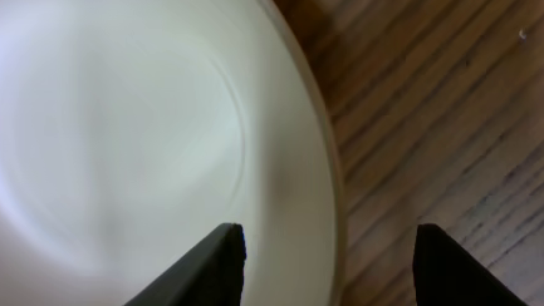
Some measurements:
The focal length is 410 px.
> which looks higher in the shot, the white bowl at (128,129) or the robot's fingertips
In the shot, the white bowl at (128,129) appears higher than the robot's fingertips.
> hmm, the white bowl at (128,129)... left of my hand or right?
From the hand's current position, the white bowl at (128,129) is to the left.
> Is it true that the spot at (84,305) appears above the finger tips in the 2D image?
No.
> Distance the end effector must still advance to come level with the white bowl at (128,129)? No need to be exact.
In the pointing direction, the distance still to close between the jaws and the white bowl at (128,129) is 0.06 metres.
